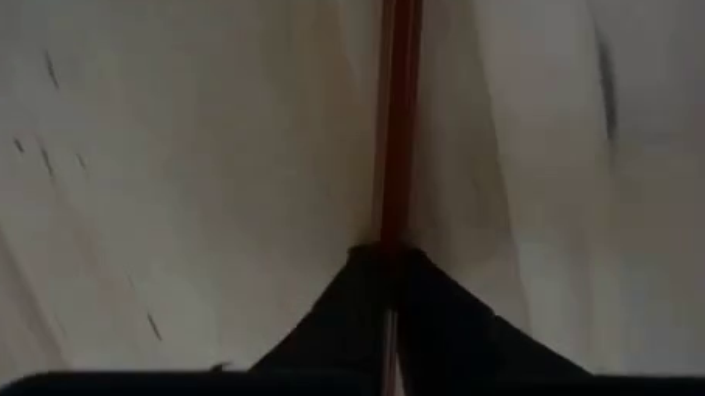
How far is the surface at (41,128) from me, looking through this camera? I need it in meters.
About 0.09 meters
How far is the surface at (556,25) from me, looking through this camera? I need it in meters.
About 0.08 meters
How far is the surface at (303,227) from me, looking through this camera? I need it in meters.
About 0.10 meters
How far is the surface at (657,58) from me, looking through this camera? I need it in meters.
About 0.08 meters
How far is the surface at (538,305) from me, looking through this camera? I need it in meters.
About 0.10 meters
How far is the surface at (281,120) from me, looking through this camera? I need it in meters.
About 0.09 meters
